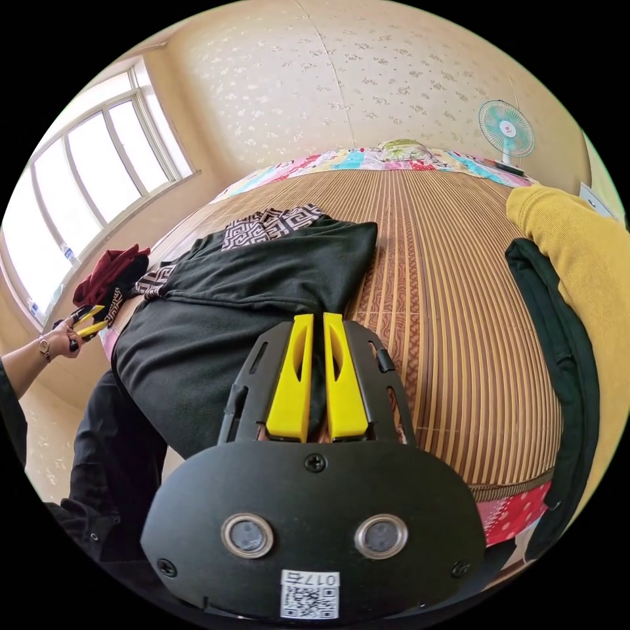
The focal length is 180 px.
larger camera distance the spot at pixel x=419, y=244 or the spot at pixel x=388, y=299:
The spot at pixel x=419, y=244
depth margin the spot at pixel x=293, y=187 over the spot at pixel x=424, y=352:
19.5 inches
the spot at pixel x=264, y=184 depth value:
35.4 inches
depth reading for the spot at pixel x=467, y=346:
5.7 inches
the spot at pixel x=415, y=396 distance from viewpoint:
5.3 inches
